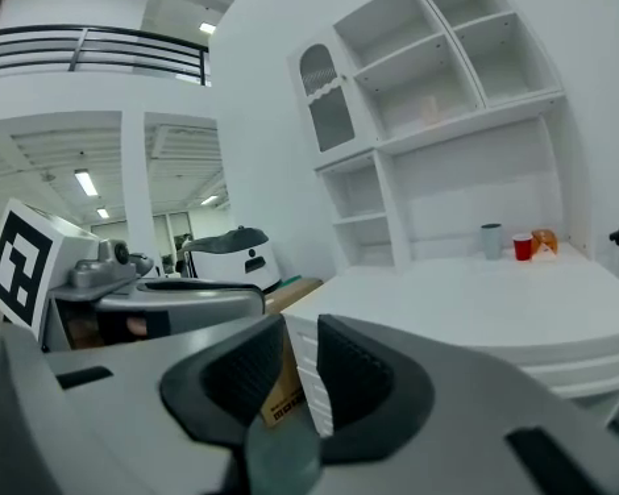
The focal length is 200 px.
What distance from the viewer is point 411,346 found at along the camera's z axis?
78 millimetres

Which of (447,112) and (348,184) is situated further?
(348,184)

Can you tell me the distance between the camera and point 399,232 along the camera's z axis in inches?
30.83

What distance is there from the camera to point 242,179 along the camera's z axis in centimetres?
168.0

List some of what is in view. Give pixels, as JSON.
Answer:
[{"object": "grey cup", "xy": [491, 240]}, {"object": "small red cup", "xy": [522, 246]}]

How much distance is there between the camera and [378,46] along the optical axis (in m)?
0.676

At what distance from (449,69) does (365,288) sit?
0.995 metres

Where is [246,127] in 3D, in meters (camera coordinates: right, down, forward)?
(-0.538, -1.036, 1.481)

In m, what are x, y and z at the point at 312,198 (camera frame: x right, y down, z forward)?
(0.022, -0.307, 1.216)

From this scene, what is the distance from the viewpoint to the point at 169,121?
1536 mm

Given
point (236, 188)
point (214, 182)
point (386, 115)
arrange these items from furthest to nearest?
1. point (214, 182)
2. point (236, 188)
3. point (386, 115)

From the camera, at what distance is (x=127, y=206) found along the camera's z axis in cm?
124.6

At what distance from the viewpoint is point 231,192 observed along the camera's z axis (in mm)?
1866

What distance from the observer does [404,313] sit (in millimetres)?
513

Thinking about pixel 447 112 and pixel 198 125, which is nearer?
pixel 447 112

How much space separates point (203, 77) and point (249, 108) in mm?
1282

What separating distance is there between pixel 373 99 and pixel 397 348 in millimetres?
1037

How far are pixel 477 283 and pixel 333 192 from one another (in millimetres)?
677
